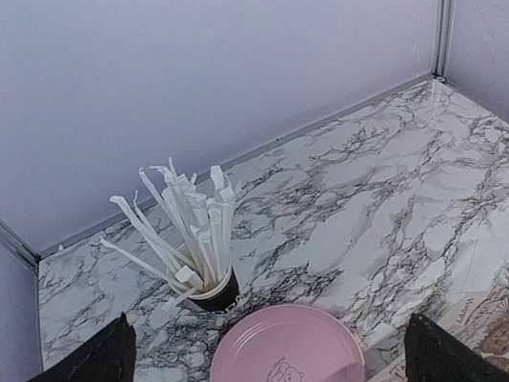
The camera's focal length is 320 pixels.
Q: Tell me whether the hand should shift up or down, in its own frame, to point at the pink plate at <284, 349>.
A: Down
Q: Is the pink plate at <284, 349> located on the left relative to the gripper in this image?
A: Nope
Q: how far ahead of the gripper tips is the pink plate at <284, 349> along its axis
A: 7.7 inches
